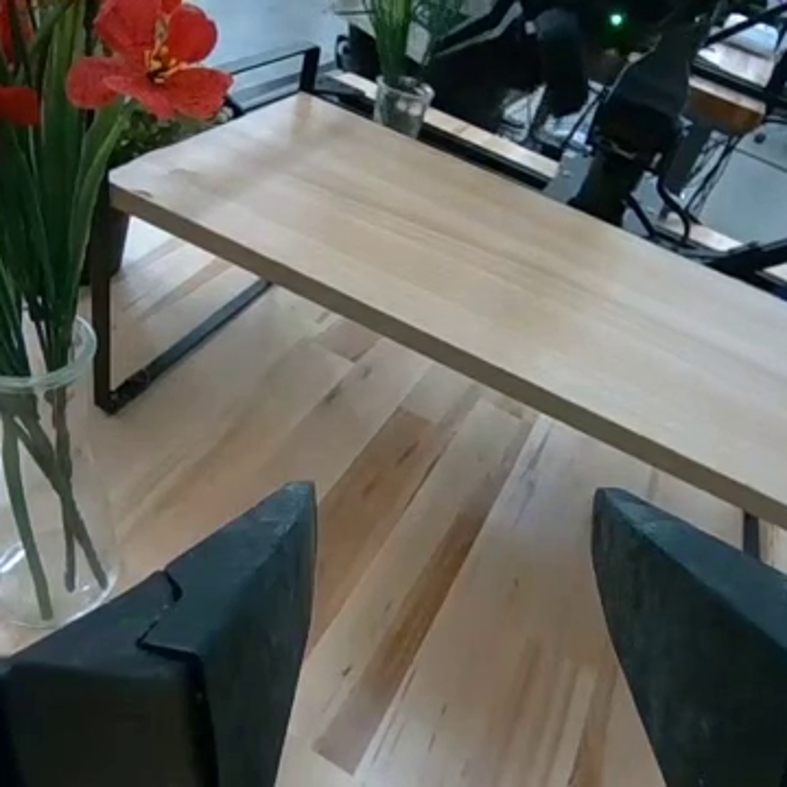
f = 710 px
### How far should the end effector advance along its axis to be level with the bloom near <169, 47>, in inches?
Around 3.5 in forward.

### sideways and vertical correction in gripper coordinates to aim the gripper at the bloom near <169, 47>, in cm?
Go 6.5 cm to the left and 7.7 cm up.

